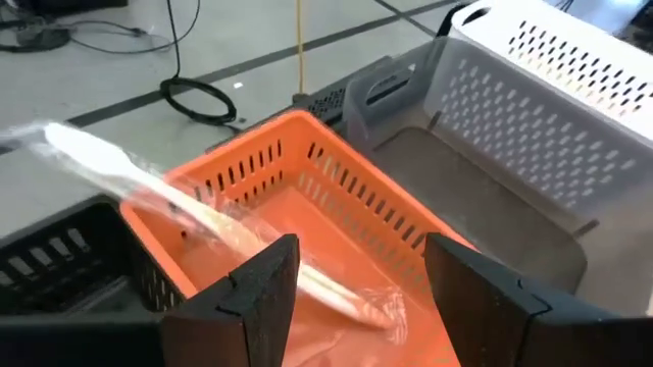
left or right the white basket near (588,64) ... right
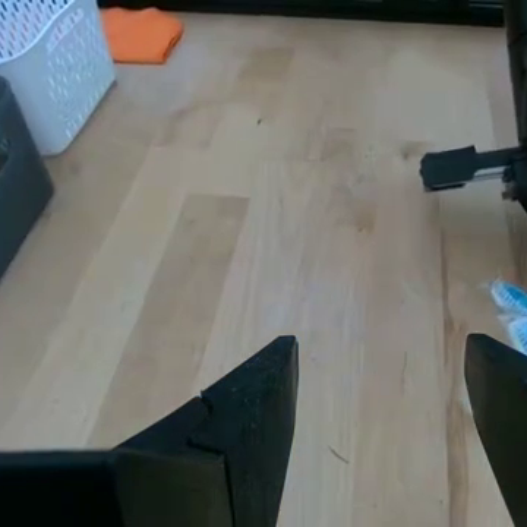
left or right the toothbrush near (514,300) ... right
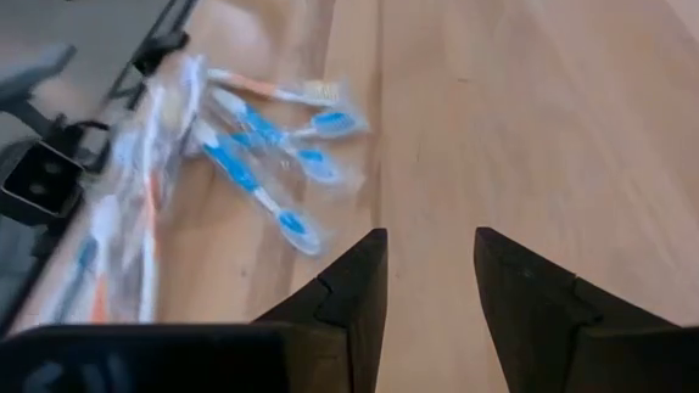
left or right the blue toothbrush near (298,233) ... left
